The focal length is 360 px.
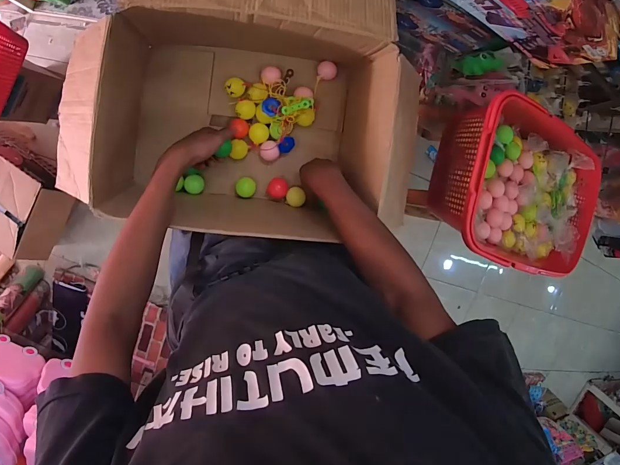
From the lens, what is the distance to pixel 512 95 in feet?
1.73

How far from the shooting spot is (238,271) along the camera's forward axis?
1.407 ft

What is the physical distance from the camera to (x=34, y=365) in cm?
77.4

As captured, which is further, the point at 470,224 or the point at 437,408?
the point at 470,224

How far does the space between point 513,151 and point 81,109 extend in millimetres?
757

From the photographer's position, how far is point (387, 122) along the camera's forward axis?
0.49m

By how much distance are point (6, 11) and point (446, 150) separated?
1658mm

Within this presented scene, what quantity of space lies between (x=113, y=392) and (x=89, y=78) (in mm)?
391

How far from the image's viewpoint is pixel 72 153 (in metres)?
0.43

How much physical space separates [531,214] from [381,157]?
40.7 cm

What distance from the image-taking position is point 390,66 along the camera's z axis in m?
0.47

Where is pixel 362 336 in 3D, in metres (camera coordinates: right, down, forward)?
(0.044, 0.083, 0.281)

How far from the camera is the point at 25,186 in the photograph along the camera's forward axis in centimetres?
82.1

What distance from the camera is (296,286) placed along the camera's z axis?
0.35 meters

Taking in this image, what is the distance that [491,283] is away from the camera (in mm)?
1758

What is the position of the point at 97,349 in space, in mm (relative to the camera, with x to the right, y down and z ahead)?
(-186, 111, 273)

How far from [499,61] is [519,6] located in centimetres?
37.7

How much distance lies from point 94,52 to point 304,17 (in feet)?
0.94

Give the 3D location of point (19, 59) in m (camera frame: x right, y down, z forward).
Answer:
(-0.637, -0.391, 0.542)
